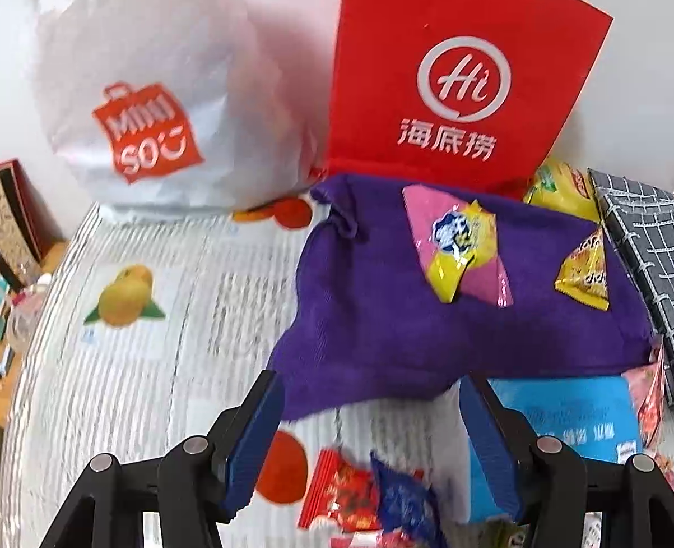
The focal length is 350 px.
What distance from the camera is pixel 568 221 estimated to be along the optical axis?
0.340 metres

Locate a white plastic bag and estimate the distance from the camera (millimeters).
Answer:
(148,84), 199 millimeters

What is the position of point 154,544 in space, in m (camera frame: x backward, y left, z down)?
(-0.152, 0.129, 0.175)

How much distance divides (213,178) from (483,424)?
0.282m

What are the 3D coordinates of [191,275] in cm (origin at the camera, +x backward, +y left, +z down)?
(-28.7, 13.0, 0.0)

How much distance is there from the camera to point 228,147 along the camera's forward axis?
26.5cm

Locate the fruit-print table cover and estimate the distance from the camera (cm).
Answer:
(126, 348), 23.9 cm

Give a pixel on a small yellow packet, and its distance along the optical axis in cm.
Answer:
(585,269), 28.8 cm

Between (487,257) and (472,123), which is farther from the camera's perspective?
(472,123)

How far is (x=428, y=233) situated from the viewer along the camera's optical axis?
275 millimetres

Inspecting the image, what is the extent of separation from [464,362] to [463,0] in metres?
0.290

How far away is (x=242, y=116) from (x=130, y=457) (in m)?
0.270

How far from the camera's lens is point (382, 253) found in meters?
0.315

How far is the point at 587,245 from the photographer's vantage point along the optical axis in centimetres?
28.9

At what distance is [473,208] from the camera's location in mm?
269

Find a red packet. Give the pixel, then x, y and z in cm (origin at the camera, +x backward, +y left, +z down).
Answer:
(344,488), at (-17.7, -0.2, 12.7)

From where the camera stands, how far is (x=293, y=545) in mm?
166

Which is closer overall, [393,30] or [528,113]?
[393,30]

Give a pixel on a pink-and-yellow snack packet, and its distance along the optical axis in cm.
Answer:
(456, 247), 26.0 cm

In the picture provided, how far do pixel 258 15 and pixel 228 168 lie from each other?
0.193 meters

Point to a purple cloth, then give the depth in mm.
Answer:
[378, 314], 273 mm

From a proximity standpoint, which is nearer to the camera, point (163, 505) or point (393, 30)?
point (163, 505)

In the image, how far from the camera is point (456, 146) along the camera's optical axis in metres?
0.305
